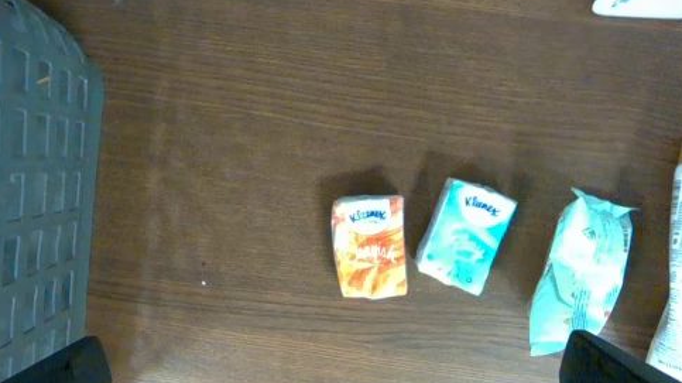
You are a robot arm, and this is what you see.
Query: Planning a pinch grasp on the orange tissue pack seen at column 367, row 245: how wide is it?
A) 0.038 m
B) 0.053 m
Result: B) 0.053 m
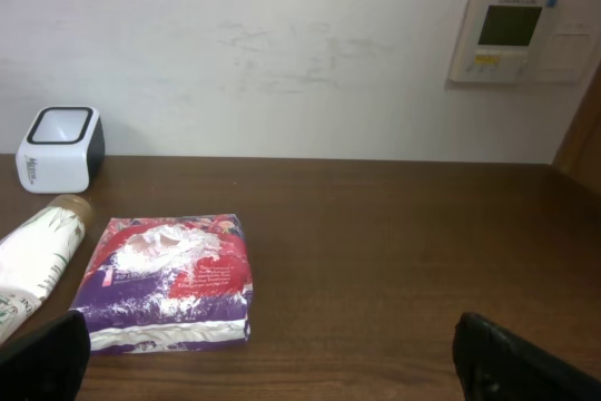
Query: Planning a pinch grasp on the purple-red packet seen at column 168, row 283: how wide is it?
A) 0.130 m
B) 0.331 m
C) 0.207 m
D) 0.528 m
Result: A) 0.130 m
